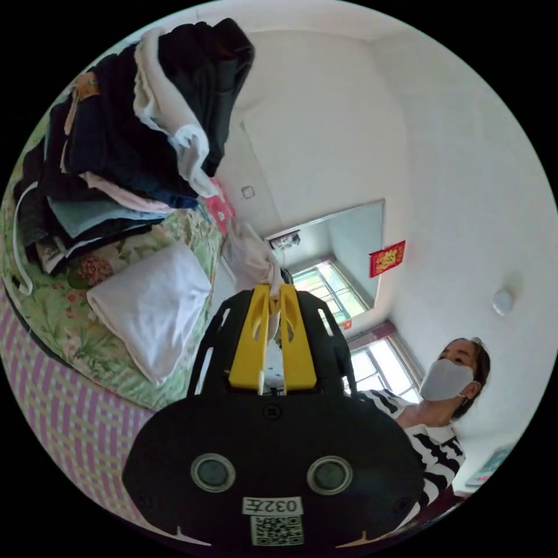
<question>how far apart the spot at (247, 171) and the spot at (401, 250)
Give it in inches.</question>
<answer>About 107.5 in, straight-line.</answer>
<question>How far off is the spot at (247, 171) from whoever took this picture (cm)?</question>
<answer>Roughly 155.3 cm.</answer>
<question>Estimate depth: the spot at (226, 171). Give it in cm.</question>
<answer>The spot at (226, 171) sits about 150.4 cm away.</answer>
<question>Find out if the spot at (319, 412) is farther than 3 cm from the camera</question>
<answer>yep</answer>
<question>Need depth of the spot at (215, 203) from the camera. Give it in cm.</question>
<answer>Its depth is about 143.6 cm.</answer>
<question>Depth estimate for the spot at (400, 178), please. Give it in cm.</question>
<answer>About 170.0 cm from the camera.</answer>
